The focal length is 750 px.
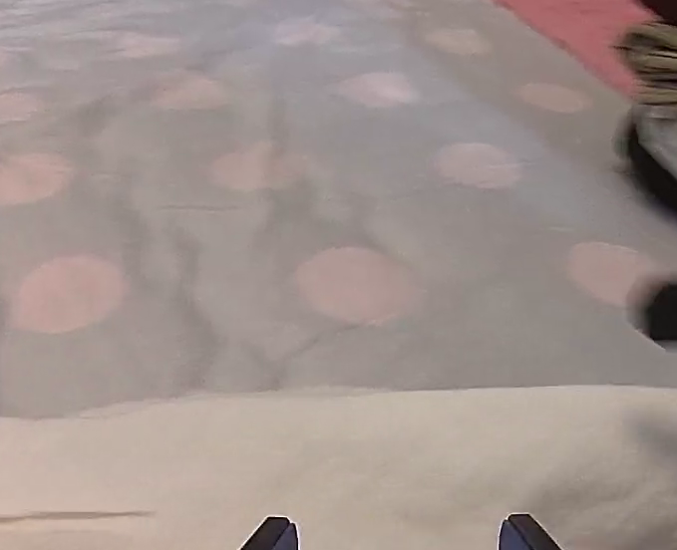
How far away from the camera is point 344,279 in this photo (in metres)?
0.457

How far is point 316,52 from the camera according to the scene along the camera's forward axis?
744 mm

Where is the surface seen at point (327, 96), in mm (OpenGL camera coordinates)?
(-11, 161, -660)

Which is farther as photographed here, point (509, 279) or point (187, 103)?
point (187, 103)

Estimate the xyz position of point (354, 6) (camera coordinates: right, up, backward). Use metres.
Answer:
(0.015, 0.328, -0.868)

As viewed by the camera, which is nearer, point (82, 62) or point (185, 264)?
point (185, 264)

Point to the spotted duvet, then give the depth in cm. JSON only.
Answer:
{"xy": [160, 110], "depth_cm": 62.0}

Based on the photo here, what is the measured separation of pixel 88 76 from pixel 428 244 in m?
0.394

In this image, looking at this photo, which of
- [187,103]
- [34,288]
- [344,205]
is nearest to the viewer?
[34,288]

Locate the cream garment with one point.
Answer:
(319,478)

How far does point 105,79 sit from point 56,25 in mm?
196

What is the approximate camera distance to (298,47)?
751 mm

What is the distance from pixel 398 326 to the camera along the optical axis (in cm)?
42.6

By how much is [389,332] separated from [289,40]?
45.4 cm

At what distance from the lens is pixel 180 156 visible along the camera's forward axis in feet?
1.840

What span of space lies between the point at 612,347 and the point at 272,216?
0.237m

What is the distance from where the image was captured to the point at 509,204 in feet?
1.778

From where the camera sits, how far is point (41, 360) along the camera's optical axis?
0.382m

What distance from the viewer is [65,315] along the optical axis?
0.411m
